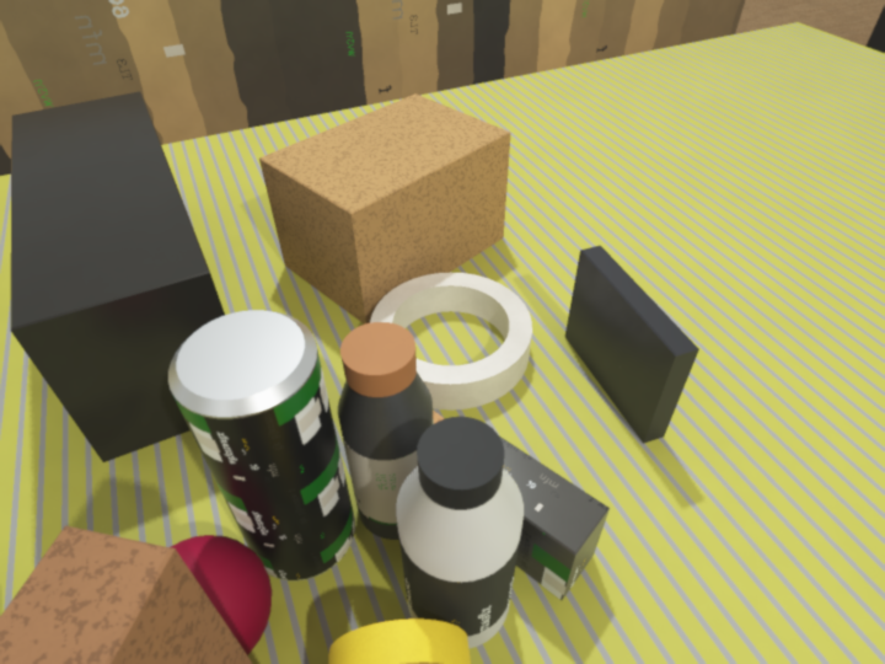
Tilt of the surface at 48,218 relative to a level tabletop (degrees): 0
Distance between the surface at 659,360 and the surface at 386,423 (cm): 15.1
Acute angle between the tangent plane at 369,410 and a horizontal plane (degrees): 71
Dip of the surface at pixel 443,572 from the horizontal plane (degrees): 90
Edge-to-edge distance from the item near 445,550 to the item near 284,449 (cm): 3.4
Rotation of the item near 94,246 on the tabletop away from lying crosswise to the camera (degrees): 63
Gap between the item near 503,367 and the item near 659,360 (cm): 2.6
